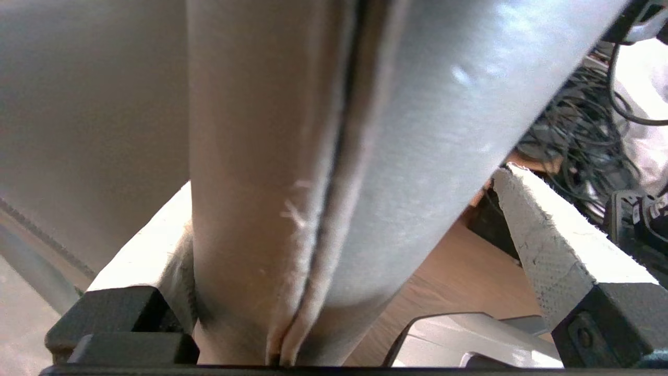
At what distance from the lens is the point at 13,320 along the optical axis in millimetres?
625

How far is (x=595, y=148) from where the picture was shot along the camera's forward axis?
2.707 ft

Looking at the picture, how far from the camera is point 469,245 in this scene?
1012 millimetres

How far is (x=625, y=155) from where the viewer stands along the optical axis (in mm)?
800

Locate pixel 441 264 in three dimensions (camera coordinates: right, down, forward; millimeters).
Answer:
(299, 203, 957)

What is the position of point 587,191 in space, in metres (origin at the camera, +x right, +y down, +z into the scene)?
(0.605, -0.001, 0.806)

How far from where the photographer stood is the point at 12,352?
0.59 metres

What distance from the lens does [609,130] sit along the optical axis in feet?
2.72

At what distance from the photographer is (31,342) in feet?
2.00

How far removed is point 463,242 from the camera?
1.02 m

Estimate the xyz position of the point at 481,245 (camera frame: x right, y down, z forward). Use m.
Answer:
(0.443, 0.160, 1.024)

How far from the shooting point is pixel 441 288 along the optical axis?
903 mm
